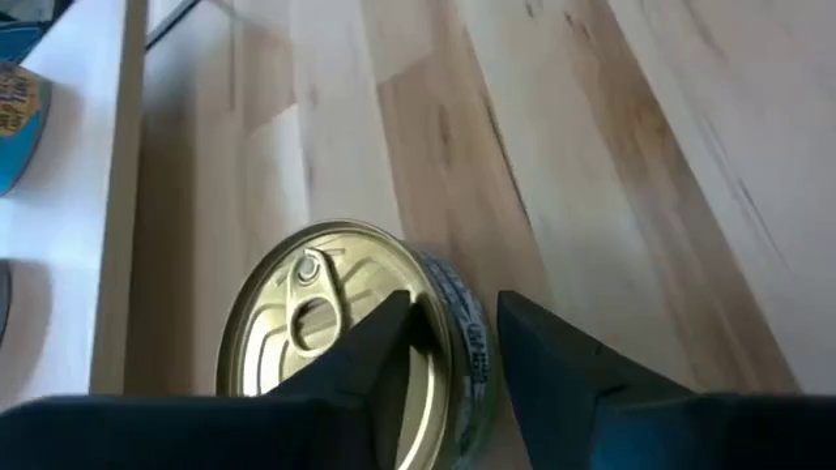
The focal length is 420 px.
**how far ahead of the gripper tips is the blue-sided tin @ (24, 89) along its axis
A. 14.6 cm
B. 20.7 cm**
A. 14.6 cm

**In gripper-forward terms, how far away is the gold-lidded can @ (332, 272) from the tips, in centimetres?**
0.7 cm.

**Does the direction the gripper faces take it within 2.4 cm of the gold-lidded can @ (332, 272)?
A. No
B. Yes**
A. No

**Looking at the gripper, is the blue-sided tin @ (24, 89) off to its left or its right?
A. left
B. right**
A. left

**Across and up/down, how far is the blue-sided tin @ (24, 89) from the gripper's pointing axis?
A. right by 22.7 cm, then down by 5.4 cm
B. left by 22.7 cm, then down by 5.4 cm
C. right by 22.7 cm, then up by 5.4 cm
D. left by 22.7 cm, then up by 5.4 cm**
D. left by 22.7 cm, then up by 5.4 cm

